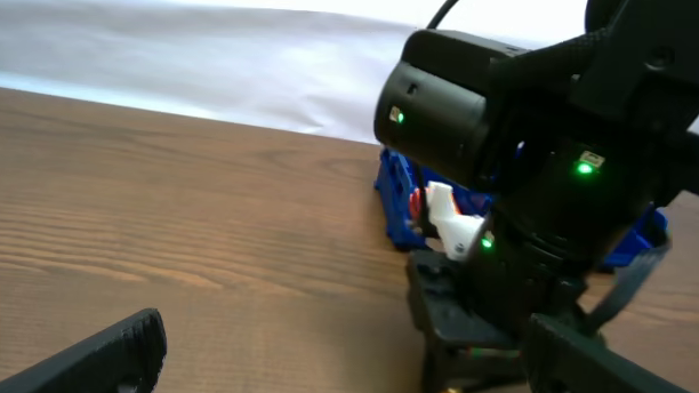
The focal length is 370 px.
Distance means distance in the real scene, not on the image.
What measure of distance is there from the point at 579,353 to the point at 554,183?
0.326ft

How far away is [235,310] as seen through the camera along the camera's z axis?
294mm

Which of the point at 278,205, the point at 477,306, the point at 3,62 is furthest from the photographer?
the point at 3,62

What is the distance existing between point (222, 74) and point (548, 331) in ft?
1.866

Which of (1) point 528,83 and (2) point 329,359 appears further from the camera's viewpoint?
(2) point 329,359

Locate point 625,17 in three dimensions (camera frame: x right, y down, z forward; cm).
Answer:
(8.6, -5.5, 11.8)

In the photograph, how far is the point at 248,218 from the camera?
0.398 m

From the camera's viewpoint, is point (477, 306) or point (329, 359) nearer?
point (477, 306)

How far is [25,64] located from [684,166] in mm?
741

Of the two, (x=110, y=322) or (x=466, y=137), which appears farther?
(x=110, y=322)

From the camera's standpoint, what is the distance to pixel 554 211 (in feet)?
0.519

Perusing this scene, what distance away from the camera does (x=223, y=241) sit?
0.359 metres

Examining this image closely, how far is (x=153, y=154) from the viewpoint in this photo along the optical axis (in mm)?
465

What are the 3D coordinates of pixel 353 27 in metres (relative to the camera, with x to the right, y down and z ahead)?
(0.005, -0.239, 0.525)

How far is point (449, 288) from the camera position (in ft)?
0.696

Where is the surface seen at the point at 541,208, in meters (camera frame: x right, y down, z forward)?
(0.083, 0.005, 0.162)

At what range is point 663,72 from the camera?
0.378 feet

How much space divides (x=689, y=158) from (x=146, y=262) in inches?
14.05

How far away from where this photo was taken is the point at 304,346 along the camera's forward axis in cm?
28.0

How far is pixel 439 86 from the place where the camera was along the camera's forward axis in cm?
17.4

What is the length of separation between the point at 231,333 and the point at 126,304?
0.085 m

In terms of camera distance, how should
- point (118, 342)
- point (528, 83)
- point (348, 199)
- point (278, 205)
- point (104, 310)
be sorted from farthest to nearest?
point (348, 199) > point (278, 205) > point (104, 310) > point (528, 83) > point (118, 342)

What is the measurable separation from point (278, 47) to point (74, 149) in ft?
0.979
